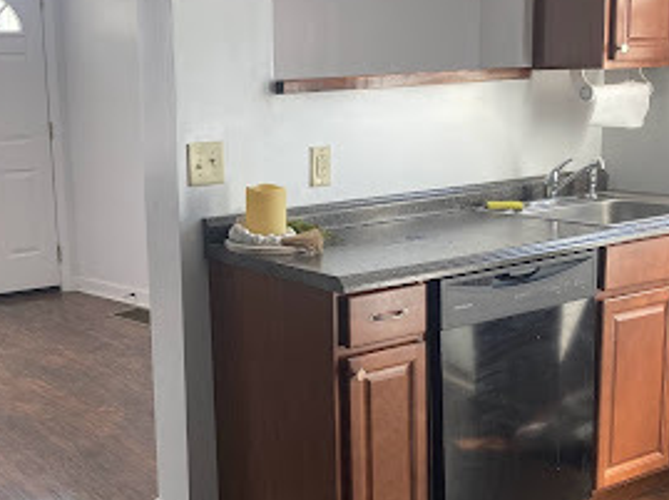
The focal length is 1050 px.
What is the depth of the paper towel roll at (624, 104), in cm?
349.4
